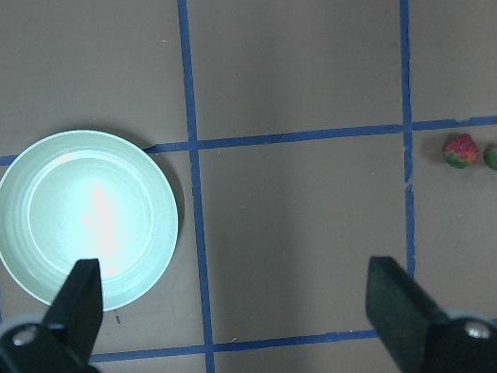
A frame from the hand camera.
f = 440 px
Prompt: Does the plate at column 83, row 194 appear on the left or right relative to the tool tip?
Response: My answer: left.

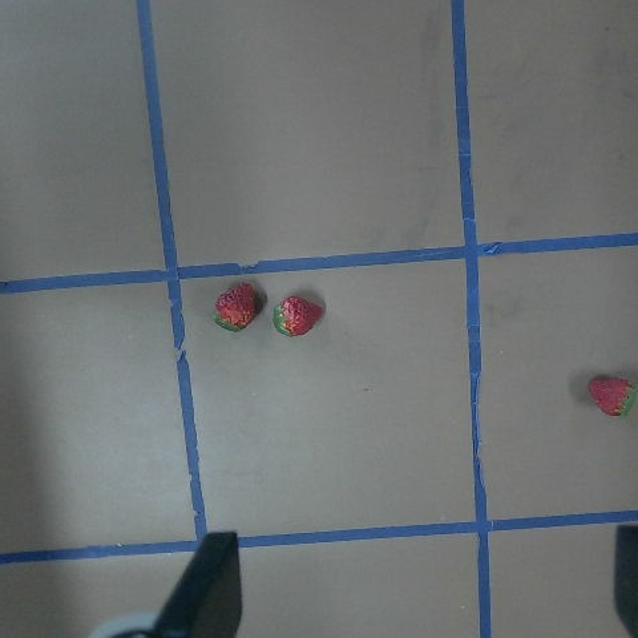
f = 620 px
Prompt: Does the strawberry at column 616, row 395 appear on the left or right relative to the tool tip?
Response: My answer: right.

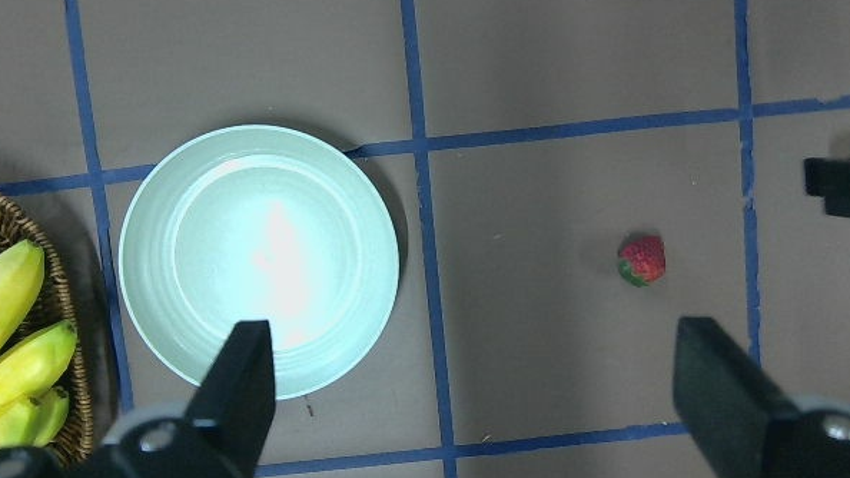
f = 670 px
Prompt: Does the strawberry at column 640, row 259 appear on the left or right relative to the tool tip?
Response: My answer: right.

